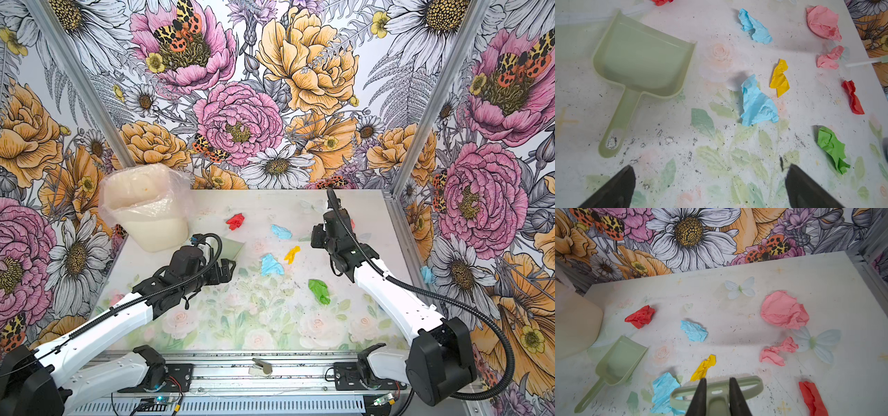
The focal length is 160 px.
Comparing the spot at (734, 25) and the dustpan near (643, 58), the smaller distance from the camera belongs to the dustpan near (643, 58).
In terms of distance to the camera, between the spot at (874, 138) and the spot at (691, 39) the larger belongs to the spot at (874, 138).
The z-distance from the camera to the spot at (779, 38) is 15 in.
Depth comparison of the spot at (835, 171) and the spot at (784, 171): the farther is the spot at (835, 171).
